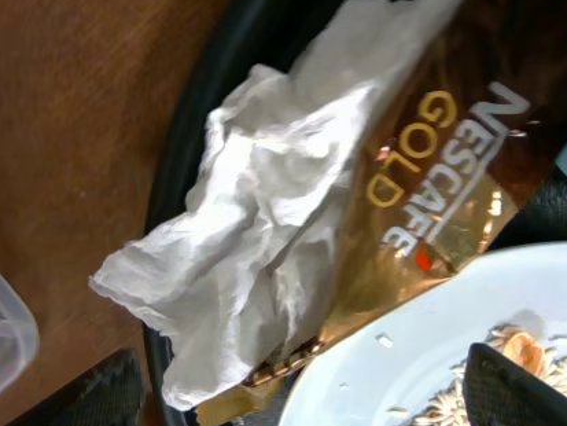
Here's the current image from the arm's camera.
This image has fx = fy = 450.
Operator: Is the fingertip distance to the white napkin located at x=221, y=279 shorter than 20 mm? Answer yes or no.
Robot: No
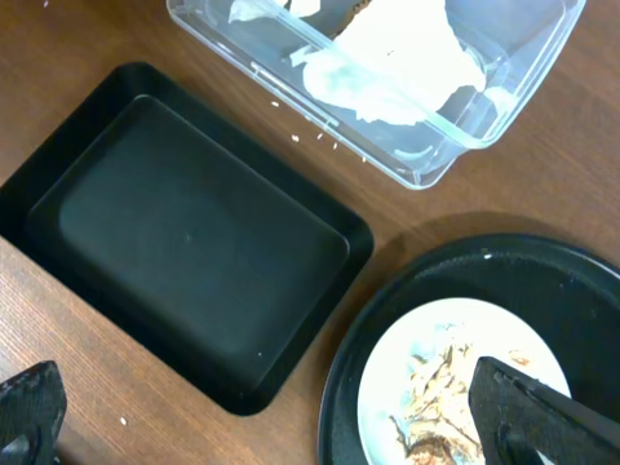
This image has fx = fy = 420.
Operator: Is the fingertip distance to the shallow black tray located at x=150, y=206 shorter than 200 mm? Answer yes or no.
Robot: No
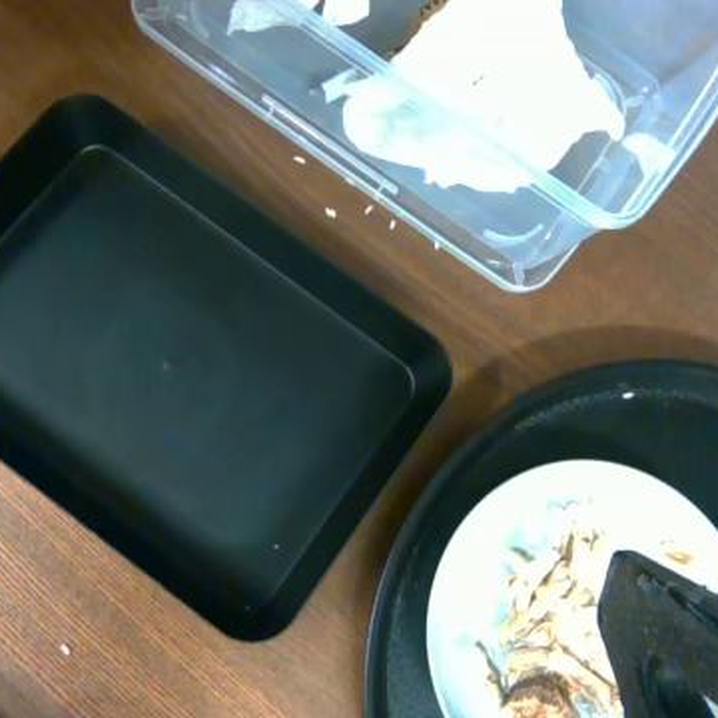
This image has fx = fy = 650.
Operator: Is the fingertip distance to the shallow black tray located at x=200, y=387 shorter than 500 mm? Answer yes or no.
Robot: Yes
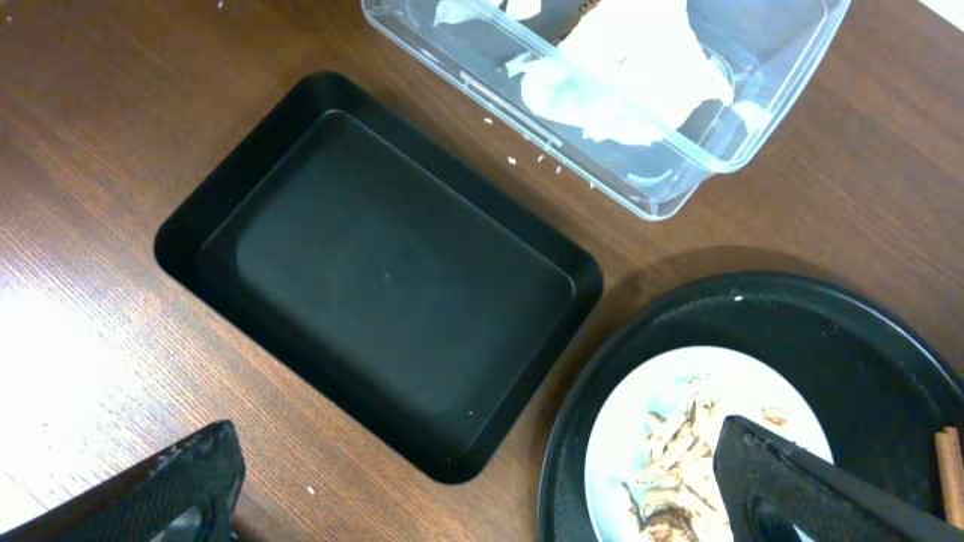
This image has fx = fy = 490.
Operator: Is the fingertip distance to the shallow black tray located at x=413, y=292 shorter than 170 mm? Answer yes or no.
Robot: No
